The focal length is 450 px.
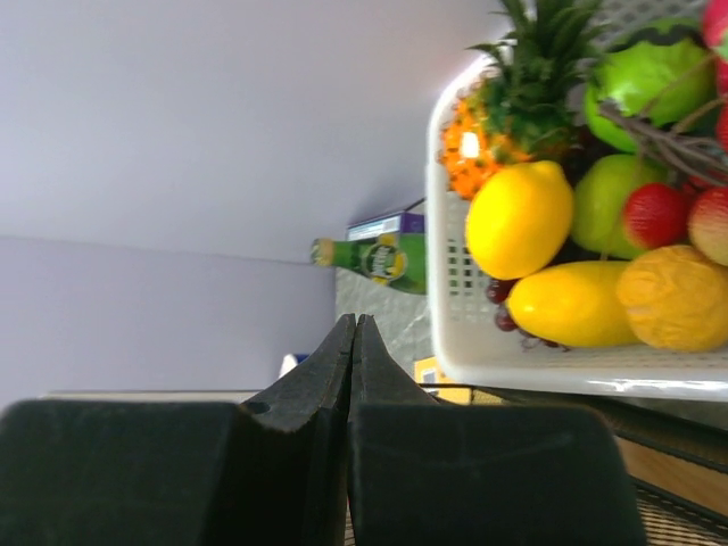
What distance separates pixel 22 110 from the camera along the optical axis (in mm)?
403

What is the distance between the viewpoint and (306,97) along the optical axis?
1.318 feet

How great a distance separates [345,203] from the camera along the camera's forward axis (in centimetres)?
64.1

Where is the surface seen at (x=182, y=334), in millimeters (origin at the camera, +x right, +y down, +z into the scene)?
(-329, 111, 769)

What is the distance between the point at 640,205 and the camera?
24.9 centimetres

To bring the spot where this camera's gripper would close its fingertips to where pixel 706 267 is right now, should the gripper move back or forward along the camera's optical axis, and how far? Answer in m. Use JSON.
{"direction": "forward", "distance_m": 0.068}

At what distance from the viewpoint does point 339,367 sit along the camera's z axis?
0.10 metres

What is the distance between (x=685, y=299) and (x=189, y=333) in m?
0.74

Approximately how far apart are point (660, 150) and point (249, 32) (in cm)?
28.2

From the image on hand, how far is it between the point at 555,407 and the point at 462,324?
36.1cm

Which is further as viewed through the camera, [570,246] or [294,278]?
[294,278]

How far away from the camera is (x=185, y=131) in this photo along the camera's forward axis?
0.45 meters

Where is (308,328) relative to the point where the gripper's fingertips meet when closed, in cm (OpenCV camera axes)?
(-12.0, 9.4, 72.7)

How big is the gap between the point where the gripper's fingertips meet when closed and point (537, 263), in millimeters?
196

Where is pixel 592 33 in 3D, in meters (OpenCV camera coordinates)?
(0.135, -0.146, 0.272)

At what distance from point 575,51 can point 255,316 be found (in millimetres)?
692

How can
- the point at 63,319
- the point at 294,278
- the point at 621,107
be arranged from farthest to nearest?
1. the point at 294,278
2. the point at 63,319
3. the point at 621,107

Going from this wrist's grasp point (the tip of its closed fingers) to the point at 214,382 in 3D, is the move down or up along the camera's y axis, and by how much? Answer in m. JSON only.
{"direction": "down", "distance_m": 0.177}

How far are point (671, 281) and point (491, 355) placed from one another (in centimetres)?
16.5

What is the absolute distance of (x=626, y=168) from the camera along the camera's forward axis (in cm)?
28.3

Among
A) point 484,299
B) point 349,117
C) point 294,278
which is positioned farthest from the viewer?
point 294,278

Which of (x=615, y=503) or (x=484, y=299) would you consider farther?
(x=484, y=299)

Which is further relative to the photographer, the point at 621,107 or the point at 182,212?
the point at 182,212

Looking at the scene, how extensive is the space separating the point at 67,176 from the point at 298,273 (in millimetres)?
439

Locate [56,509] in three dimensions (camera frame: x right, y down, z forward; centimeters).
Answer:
(-2.1, 1.6, 2.9)

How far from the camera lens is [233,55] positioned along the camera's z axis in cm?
34.5

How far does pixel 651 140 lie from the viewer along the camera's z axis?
0.25 m
